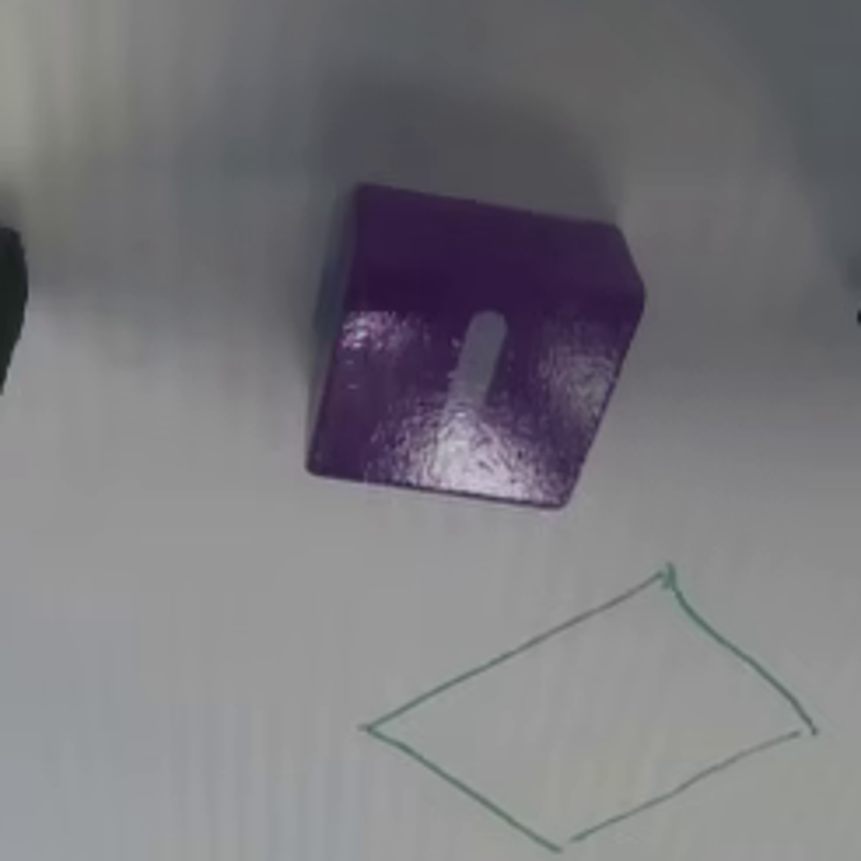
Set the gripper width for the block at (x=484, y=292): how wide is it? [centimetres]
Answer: 3.0 cm
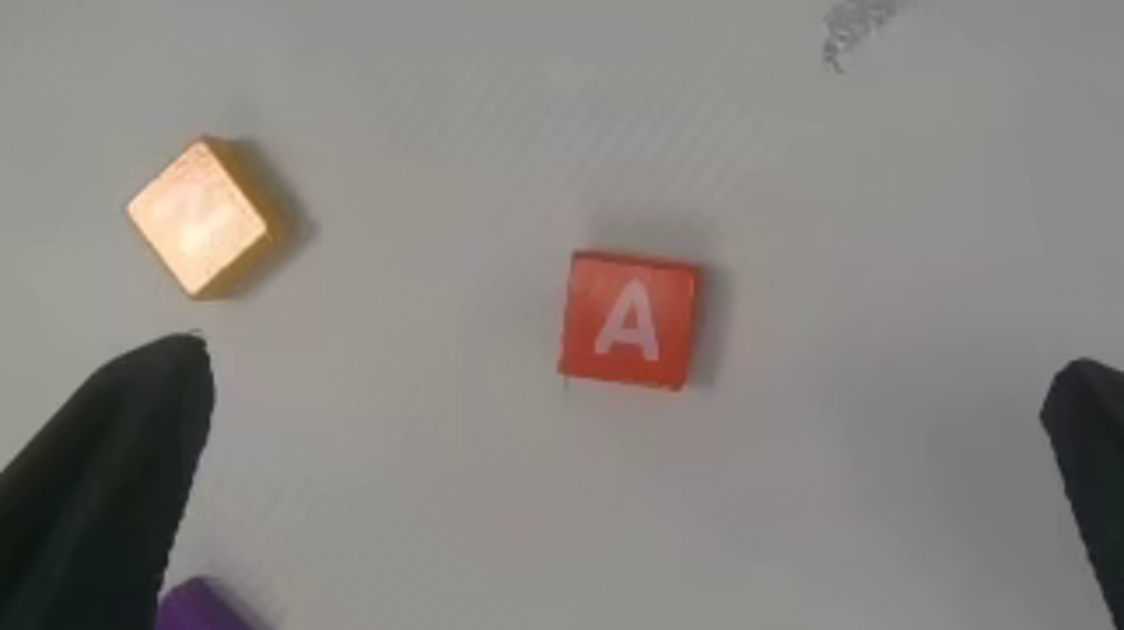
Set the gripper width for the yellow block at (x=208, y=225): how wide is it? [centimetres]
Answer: 2.9 cm
